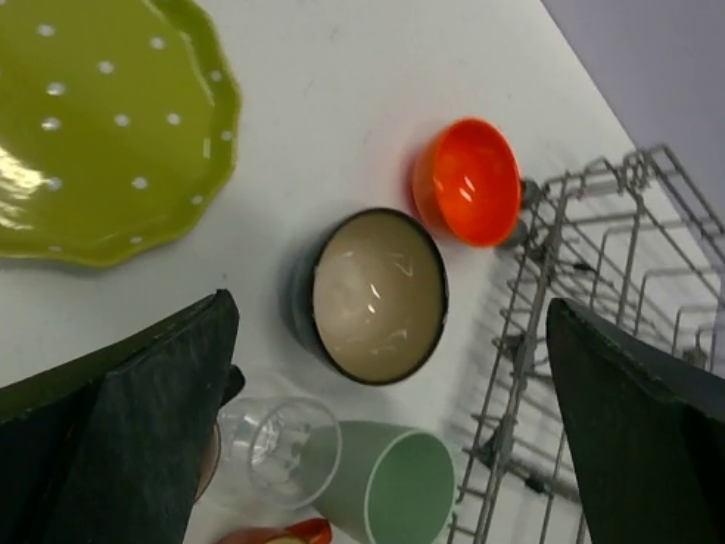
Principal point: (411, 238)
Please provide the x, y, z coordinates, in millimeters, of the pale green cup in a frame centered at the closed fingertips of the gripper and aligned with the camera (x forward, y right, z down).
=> [258, -10, 163]
